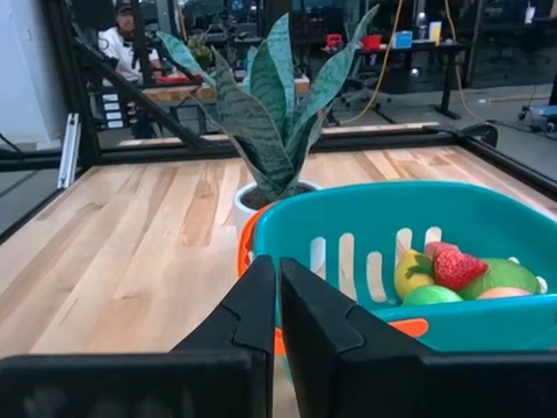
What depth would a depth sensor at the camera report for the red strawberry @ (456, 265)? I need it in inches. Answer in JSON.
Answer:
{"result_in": 11.2}
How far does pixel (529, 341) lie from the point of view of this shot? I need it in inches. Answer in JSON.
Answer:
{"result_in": 8.4}
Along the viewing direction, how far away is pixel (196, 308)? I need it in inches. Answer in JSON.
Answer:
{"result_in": 14.1}
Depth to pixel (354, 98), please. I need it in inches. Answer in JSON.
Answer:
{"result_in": 142.9}
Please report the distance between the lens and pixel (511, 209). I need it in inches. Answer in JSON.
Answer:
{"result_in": 11.5}
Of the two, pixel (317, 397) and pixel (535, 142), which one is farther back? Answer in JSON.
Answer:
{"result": "pixel (535, 142)"}
